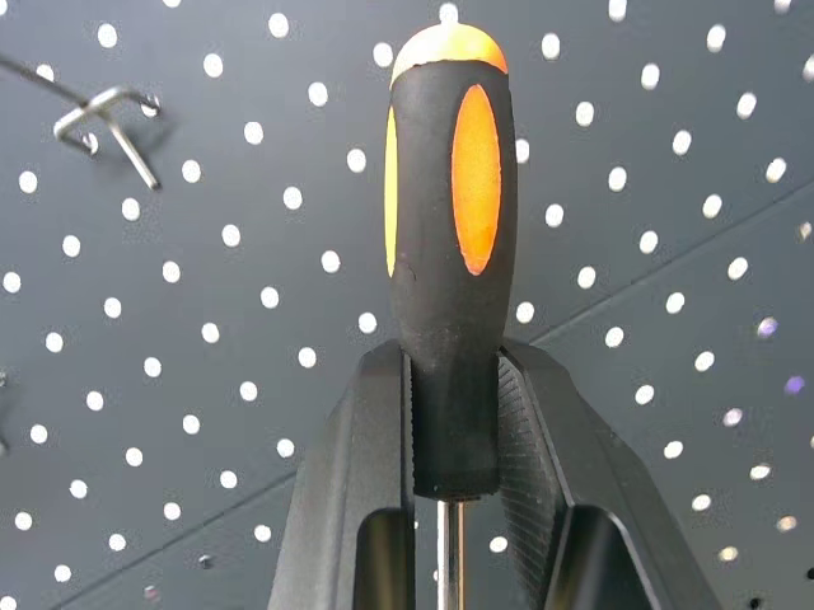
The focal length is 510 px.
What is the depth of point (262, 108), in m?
0.157
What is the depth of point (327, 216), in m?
0.161
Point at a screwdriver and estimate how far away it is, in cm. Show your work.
Location: (450, 162)
Edge pixels: (394, 316), (505, 316)
Apparent size = 505 − 394 = 111 px
True size ≈ 1.9 cm
Distance from the camera = focal length × true size ÷ apparent size = 510 × 1.9 ÷ 111 = 8.7 cm
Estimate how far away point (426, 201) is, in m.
0.081
